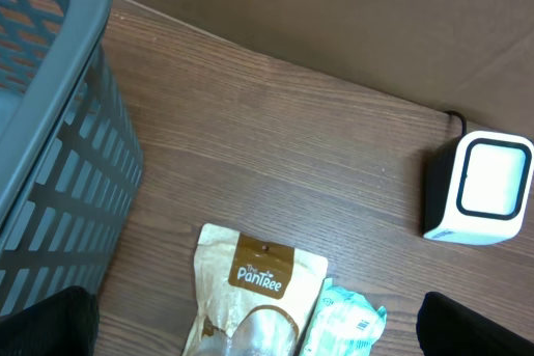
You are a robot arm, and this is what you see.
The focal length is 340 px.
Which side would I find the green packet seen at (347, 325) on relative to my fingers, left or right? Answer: Right, I think.
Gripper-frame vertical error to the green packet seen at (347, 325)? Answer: Move the gripper 23.0 cm down.
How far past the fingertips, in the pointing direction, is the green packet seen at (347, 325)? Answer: Still 19.8 cm.
